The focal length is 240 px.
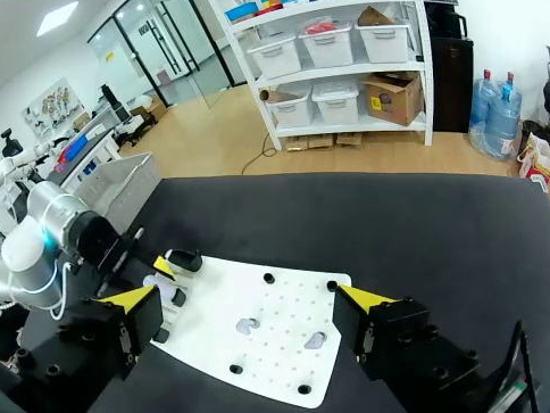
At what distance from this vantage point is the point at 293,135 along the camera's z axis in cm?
185.6

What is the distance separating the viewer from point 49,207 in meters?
0.256

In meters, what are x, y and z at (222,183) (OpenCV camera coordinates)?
(-0.106, -0.046, 0.475)

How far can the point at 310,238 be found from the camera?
32.4 cm

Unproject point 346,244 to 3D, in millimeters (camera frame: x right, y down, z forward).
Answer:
(92, 48, 301)

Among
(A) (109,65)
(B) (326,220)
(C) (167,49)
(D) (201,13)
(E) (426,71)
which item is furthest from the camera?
(A) (109,65)

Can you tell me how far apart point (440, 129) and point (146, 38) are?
176.05 inches

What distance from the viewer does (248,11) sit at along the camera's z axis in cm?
113.1

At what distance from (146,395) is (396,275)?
14.29 inches

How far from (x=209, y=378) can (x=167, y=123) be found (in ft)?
12.543

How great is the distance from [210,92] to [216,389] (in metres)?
4.008

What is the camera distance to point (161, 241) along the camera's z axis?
1.362ft

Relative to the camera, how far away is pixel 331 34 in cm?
102.2

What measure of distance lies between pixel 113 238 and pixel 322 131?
1554 millimetres

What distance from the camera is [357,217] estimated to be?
32.1 cm

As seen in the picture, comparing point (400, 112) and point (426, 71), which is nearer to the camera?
point (426, 71)

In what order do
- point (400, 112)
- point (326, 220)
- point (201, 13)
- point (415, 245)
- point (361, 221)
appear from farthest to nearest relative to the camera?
1. point (201, 13)
2. point (400, 112)
3. point (326, 220)
4. point (361, 221)
5. point (415, 245)

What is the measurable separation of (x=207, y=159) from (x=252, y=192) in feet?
6.002

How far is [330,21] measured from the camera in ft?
3.146

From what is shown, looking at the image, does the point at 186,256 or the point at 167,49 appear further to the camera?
the point at 167,49

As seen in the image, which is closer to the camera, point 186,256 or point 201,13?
point 186,256

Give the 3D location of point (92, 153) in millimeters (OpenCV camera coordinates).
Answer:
(-1346, -402, 1380)

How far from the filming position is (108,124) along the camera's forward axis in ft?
11.915
